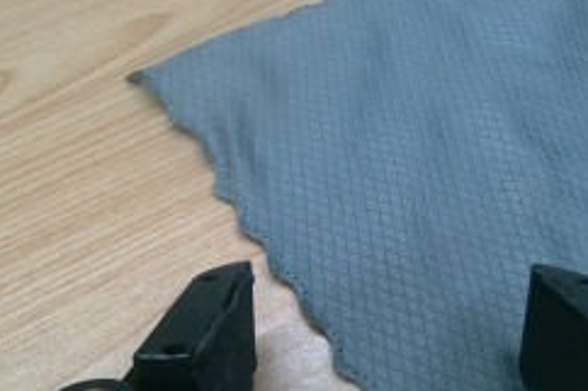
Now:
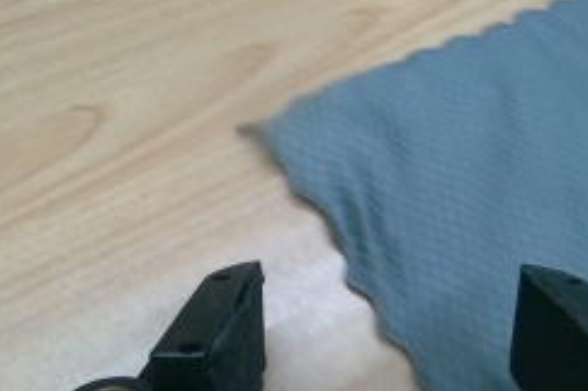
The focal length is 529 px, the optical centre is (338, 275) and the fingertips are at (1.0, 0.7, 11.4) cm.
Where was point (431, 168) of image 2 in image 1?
[301, 98]
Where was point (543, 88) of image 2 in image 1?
[413, 28]
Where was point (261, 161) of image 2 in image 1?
[147, 104]
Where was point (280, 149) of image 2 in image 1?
[162, 90]
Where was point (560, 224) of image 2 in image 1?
[419, 135]
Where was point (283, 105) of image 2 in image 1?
[170, 55]
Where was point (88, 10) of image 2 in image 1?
out of view
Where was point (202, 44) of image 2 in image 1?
[105, 17]
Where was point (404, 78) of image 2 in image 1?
[284, 29]
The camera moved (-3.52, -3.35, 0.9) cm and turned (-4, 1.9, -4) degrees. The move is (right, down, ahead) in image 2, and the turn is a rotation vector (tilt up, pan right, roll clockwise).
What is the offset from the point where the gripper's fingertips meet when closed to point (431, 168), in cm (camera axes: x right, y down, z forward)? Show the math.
In image 1: (301, 98)
Lens distortion: small
Without the rotation = (301, 98) rotated by (4, -1.9, 4) degrees = (296, 53)
Parallax in x = 296 - 431 = -135 px
Pixels from centre = 296 - 338 = -42 px
Depth = (focal length * move right - pixels from centre * move ahead) / parallax = (529 * (-3.52) - (-42) * 0.9) / (-135) = (-1862.08 - (-37.8)) / (-135) = -1824.28 / (-135) = 13.5 cm
Right of the camera = (x - centre x) * depth / focal length = (431 - 338) * 13.5 / 529 = 2.4 cm
Down from the camera = (y - centre y) * depth / focal length = (168 - 275) * 13.5 / 529 = -2.7 cm
Offset = (right, down, depth) - fingertips = (2.4, -2.7, 13.5) - (1.0, 0.7, 11.4) = (1.4, -3.4, 2.1) cm
Between the fingers? no
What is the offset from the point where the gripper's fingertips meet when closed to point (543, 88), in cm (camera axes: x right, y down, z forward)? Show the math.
In image 1: (413, 28)
Lens distortion: small
Without the rotation = (413, 28) rotated by (4, -1.9, 4) degrees = (416, -12)
Parallax in x = 416 - 543 = -127 px
Pixels from centre = 416 - 338 = 78 px
Depth = (focal length * move right - pixels from centre * move ahead) / parallax = (529 * (-3.52) - 78 * 0.9) / (-127) = (-1862.08 - 70.2) / (-127) = -1932.28 / (-127) = 15.2 cm
Right of the camera = (x - centre x) * depth / focal length = (543 - 338) * 15.2 / 529 = 5.9 cm
Down from the camera = (y - centre y) * depth / focal length = (88 - 275) * 15.2 / 529 = -5.4 cm
Offset = (right, down, depth) - fingertips = (5.9, -5.4, 15.2) - (1.0, 0.7, 11.4) = (4.9, -6.1, 3.8) cm
Between the fingers? no
